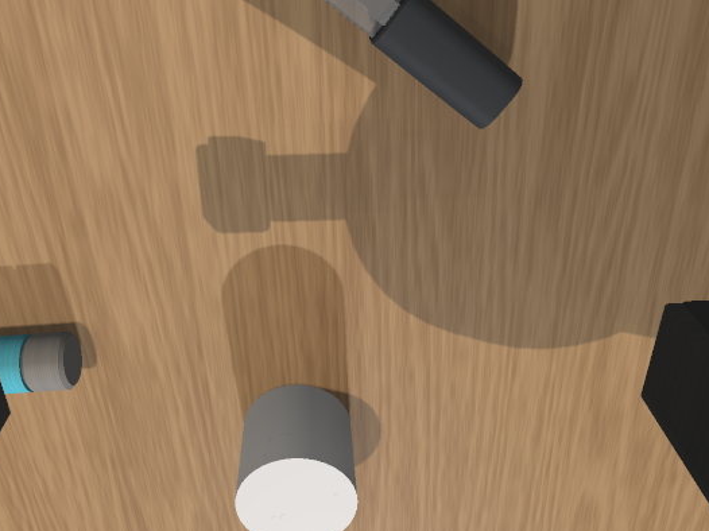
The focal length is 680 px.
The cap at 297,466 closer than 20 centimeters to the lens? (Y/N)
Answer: Y
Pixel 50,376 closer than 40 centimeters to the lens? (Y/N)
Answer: Y
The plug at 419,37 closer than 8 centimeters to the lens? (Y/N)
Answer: N
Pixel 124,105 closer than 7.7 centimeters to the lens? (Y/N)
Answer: N
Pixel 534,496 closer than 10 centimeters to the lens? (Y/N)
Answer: N
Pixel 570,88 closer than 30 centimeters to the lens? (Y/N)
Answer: Y
